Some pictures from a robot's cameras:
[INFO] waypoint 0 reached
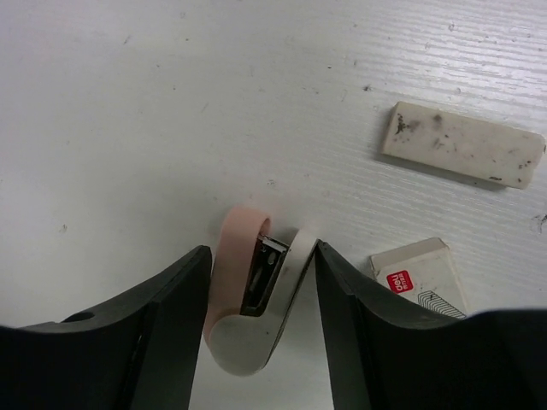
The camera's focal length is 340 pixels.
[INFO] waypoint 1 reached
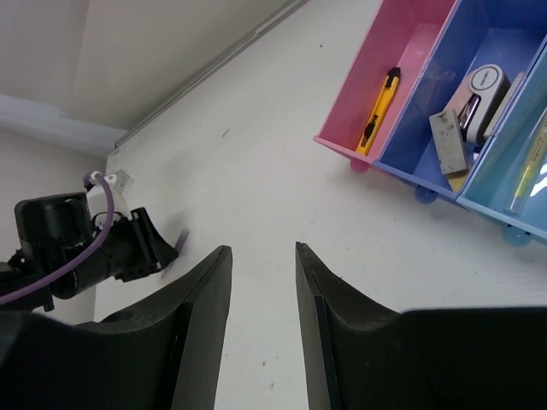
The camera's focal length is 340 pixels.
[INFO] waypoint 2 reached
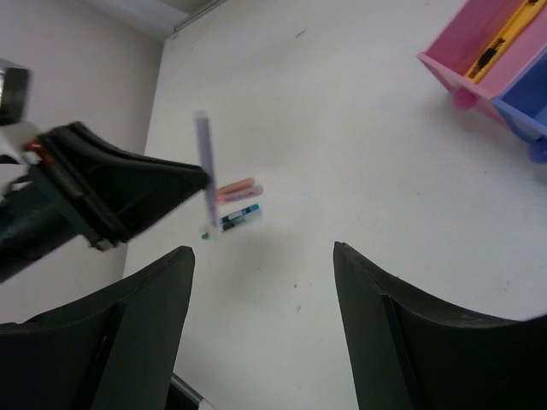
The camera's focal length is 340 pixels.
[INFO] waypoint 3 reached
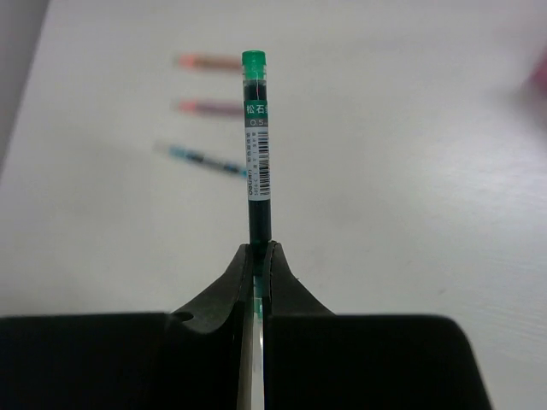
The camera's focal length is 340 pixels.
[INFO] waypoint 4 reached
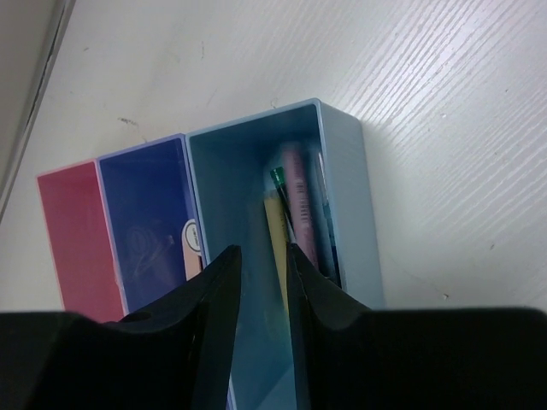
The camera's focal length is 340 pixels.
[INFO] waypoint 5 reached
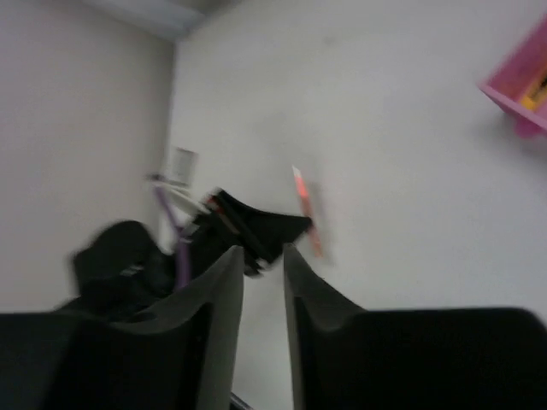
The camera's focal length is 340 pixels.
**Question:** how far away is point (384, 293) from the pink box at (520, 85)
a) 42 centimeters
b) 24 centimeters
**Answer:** b

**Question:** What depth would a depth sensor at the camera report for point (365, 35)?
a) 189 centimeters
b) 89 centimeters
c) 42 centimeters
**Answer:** c

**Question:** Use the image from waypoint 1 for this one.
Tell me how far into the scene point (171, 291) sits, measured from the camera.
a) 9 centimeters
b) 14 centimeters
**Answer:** a

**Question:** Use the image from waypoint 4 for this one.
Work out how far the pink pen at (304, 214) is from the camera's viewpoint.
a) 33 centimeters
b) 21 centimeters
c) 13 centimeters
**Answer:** b

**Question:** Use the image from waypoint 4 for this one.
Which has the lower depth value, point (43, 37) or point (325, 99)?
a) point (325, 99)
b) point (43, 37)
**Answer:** a

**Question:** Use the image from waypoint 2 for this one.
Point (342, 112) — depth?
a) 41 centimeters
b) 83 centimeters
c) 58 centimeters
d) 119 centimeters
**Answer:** a

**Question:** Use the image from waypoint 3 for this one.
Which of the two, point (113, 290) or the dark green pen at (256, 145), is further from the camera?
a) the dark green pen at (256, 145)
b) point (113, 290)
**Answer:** b

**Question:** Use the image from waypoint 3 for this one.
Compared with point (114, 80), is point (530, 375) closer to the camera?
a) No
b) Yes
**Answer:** b

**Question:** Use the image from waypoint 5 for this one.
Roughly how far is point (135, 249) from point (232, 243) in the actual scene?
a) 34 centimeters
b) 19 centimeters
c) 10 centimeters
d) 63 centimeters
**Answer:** c

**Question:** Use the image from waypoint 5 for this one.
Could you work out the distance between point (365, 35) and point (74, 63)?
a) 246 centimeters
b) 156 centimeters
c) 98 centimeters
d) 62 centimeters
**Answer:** d

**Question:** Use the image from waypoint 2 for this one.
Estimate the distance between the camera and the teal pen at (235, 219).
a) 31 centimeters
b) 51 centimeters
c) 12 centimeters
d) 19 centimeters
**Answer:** b

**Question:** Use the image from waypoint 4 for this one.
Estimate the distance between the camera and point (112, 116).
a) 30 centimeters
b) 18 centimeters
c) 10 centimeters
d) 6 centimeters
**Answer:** a

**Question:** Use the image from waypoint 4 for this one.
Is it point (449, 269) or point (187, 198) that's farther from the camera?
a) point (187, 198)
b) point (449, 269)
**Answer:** a

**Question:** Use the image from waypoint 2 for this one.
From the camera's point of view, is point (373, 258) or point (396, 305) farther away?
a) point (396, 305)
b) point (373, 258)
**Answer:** b

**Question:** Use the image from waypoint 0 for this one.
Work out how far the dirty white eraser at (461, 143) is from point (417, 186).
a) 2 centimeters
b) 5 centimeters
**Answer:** a

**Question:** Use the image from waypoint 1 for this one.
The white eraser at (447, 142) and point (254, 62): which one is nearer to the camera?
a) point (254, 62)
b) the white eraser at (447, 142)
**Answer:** b

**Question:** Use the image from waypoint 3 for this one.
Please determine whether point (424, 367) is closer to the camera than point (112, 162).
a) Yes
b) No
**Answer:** a

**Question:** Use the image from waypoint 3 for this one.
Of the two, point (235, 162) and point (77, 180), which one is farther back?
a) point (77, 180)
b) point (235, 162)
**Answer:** a

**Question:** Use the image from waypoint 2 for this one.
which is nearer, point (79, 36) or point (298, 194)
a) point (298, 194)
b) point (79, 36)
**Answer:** a

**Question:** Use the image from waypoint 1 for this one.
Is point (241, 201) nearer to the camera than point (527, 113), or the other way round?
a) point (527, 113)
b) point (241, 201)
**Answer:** a

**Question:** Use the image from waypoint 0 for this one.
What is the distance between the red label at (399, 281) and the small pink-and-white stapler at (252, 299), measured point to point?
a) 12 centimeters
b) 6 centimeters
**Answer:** b

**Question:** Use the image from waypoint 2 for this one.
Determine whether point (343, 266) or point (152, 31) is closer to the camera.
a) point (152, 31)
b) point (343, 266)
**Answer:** b

